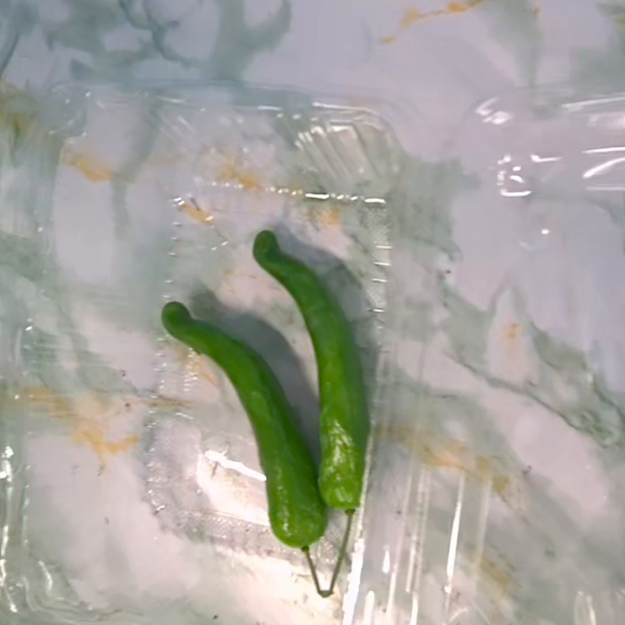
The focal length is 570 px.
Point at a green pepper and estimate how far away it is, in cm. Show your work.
Pixel: (298, 516)
Edge pixels: (204, 322), (319, 537)
Apparent size = sqrt((319 - 204)^2 + (537 - 322)^2) = 244 px
True size: about 9.0 cm
Distance = focal length * true size / apparent size = 570 * 9.0 / 244 = 21.0 cm
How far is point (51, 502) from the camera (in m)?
0.24
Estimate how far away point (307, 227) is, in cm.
22.4
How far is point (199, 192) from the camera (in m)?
0.23
